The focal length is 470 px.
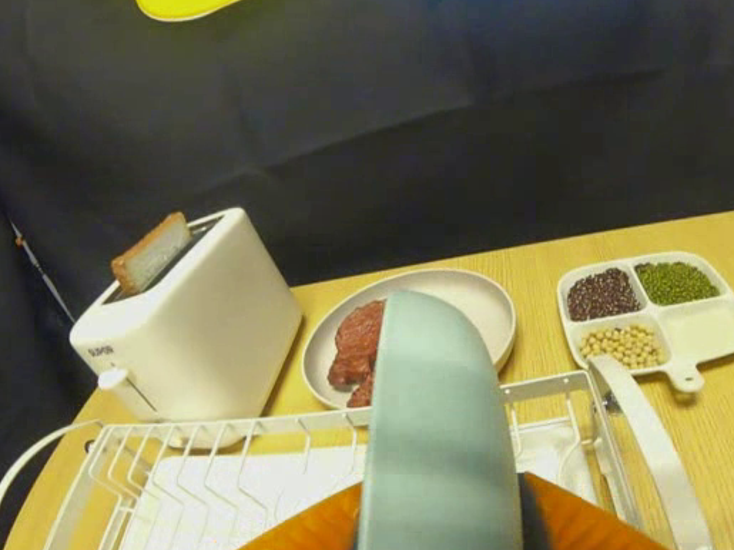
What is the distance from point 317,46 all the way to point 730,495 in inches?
25.85

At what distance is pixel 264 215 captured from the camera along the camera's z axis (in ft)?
2.142

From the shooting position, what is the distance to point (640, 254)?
16.72 inches

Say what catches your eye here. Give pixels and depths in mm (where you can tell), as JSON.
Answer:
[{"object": "white toaster", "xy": [197, 329], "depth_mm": 353}, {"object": "pale green plate", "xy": [438, 510], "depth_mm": 86}, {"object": "white wire dish rack", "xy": [174, 479]}, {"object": "white handle", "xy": [659, 460]}]

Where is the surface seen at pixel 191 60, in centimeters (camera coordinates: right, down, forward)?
(-25.5, -33.4, 54.7)

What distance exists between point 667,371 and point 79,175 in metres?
0.827

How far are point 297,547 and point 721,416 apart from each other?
28.7 cm

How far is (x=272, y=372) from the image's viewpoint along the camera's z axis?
1.390 feet

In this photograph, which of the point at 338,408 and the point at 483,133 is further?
the point at 483,133

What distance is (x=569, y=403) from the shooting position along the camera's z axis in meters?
0.275

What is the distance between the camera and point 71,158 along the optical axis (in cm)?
63.1

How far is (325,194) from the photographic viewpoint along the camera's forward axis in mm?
628

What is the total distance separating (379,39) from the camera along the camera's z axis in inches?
20.36

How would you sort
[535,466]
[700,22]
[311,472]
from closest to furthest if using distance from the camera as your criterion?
1. [535,466]
2. [311,472]
3. [700,22]

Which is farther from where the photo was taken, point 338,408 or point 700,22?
point 700,22

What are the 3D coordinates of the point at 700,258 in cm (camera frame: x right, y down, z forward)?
(30.7, -2.2, 35.6)

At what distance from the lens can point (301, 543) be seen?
95 millimetres

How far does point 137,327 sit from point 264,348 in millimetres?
139
